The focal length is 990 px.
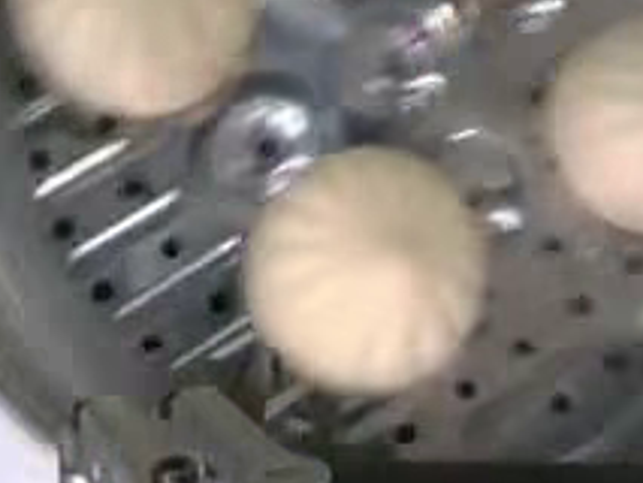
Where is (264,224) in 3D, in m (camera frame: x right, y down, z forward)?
(-0.016, -0.005, 0.293)

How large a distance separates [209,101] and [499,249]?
108 millimetres

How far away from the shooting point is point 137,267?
12.57 inches

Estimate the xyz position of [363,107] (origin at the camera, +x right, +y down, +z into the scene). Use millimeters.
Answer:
(15, -45, 329)

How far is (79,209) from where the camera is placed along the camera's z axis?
32.0 centimetres

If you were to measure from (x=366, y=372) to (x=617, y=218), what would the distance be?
0.099m

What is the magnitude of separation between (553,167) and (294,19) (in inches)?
3.97

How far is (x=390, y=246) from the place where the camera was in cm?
27.9

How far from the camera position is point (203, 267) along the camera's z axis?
32.1cm

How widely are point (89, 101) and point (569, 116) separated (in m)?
0.150

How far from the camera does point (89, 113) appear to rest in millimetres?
323

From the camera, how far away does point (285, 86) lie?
32.7 cm

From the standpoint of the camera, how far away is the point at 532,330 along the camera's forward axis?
1.084ft

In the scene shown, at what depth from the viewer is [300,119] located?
1.073ft

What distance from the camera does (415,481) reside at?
0.165 m

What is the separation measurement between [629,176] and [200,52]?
13.7 cm

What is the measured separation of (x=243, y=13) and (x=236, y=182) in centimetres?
5.6

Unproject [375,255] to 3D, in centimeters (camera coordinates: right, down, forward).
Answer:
(1.6, 0.3, 27.7)
